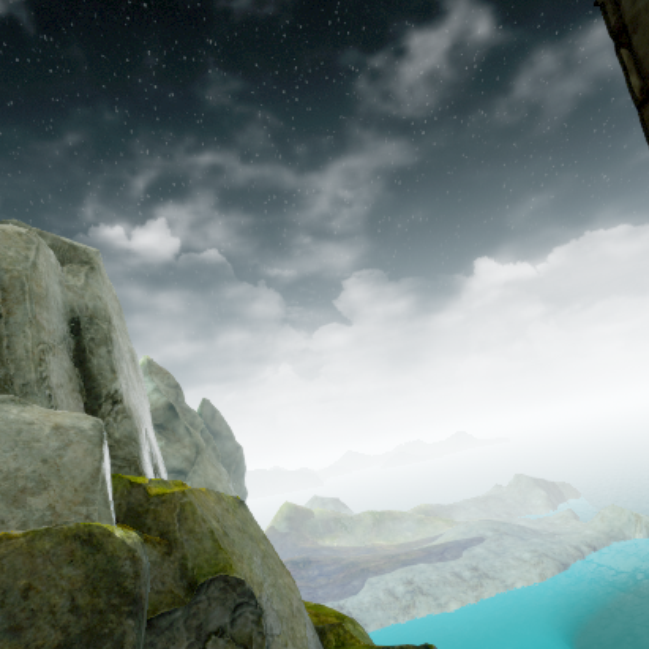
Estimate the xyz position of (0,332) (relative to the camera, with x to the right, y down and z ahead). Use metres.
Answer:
(-6.88, 0.21, 11.51)

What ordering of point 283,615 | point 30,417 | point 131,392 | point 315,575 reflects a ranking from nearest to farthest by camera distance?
point 30,417 → point 283,615 → point 131,392 → point 315,575

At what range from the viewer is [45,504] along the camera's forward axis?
20.6 feet

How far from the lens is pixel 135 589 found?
9.11 ft

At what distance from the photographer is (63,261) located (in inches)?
668

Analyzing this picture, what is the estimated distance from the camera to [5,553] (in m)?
2.47

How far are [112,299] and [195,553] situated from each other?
1107 cm

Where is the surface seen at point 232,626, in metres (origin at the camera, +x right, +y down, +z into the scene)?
(-1.76, 5.97, 9.93)

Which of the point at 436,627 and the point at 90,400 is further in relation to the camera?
the point at 436,627

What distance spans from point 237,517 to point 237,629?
275 cm

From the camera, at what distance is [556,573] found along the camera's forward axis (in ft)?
167

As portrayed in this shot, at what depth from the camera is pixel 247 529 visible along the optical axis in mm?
12247

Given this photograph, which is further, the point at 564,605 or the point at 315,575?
the point at 315,575

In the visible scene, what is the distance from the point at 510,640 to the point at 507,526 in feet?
78.8

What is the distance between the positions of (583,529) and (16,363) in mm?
69428

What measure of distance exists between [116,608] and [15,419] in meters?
5.19

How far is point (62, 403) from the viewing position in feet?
41.4

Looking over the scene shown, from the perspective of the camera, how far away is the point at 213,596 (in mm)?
9875

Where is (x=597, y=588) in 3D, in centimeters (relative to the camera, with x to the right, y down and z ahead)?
(2988, 2883, 5157)

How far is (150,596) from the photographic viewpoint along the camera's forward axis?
9.40m

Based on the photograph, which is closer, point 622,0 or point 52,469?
point 622,0

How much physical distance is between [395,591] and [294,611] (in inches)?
1771

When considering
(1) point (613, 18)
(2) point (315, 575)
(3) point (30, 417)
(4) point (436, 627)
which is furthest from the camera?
(2) point (315, 575)
